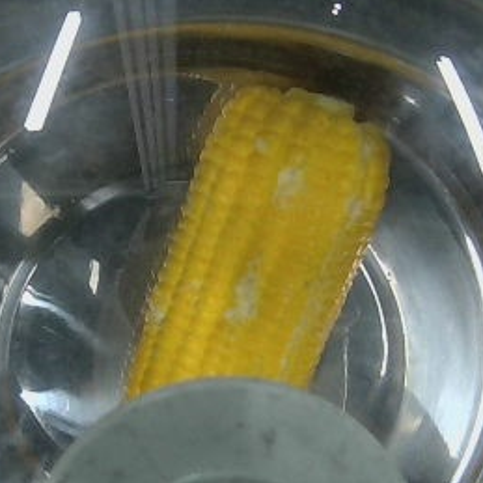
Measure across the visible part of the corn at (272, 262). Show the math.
True size ≈ 4.8 cm
Edges: (177, 228), (347, 289)
Apparent size = sqrt((347 - 177)^2 + (289 - 228)^2) = 181 px
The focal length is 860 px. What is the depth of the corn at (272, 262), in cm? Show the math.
Depth = focal length * true size / apparent size = 860 * 4.8 / 181 = 22.8 cm
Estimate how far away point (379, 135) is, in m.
0.222
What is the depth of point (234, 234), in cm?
22.2
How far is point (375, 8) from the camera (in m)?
0.186
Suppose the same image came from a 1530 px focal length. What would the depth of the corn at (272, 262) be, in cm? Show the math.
Depth = focal length * true size / apparent size = 1530 * 4.8 / 181 = 40.6 cm
